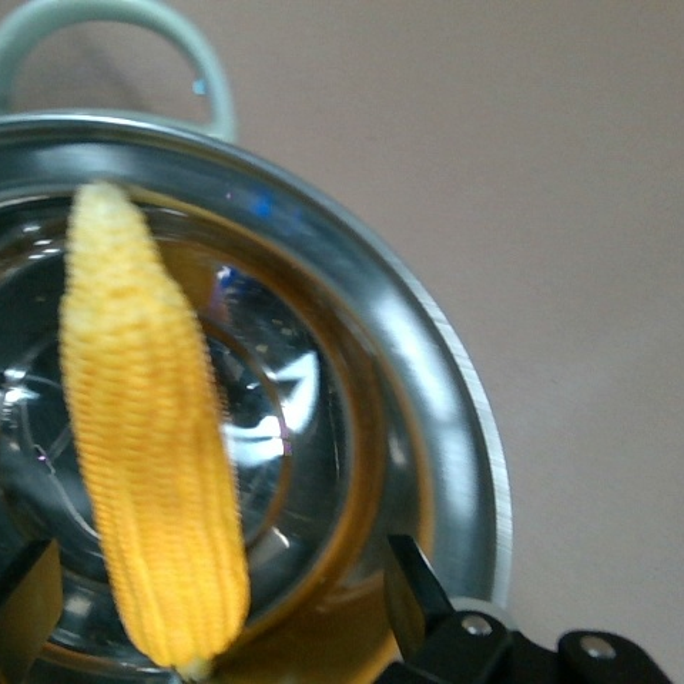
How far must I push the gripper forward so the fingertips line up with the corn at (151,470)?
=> About 2.6 centimetres, forward only.
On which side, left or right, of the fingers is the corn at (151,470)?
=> I'd say left.
